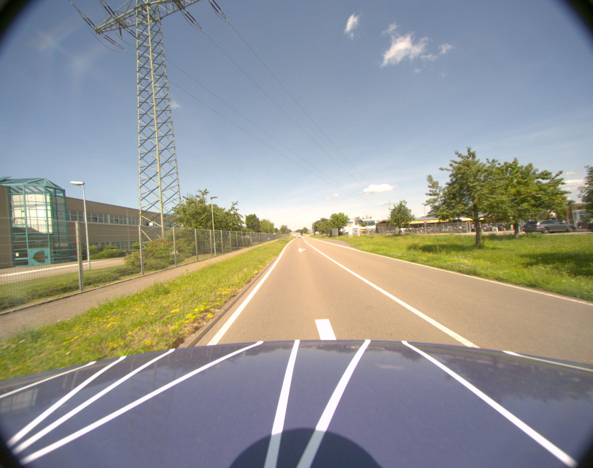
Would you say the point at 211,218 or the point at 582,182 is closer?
the point at 582,182

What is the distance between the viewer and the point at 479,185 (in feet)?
34.5

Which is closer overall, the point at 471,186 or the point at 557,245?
the point at 471,186

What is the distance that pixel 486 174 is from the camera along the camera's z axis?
1103cm

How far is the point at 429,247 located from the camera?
15326 millimetres

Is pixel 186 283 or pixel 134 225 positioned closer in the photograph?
pixel 186 283

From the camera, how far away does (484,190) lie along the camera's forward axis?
1062cm

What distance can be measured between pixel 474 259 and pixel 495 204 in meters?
2.85

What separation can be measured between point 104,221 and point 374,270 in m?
51.4

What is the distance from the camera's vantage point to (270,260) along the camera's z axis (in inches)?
493

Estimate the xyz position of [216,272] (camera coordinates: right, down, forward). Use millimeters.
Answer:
(-3642, 1603, 9350)

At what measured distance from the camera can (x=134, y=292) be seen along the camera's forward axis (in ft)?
21.5

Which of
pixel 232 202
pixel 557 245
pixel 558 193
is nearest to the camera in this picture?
pixel 557 245

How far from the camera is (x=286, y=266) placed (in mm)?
11009

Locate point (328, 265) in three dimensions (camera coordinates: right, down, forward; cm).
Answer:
(162, 152, 1101)

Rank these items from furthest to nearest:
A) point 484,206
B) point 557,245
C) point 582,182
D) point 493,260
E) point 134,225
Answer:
1. point 134,225
2. point 557,245
3. point 484,206
4. point 493,260
5. point 582,182

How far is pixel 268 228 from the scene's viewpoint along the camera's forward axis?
218 ft

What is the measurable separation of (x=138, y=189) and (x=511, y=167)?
3457 centimetres

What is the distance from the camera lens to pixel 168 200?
23.3 m

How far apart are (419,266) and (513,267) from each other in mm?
3281

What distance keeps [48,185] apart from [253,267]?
37470 millimetres

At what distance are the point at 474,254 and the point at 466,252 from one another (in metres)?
0.93

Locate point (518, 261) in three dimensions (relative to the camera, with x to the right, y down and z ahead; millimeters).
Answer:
(9663, 1103, 9090)
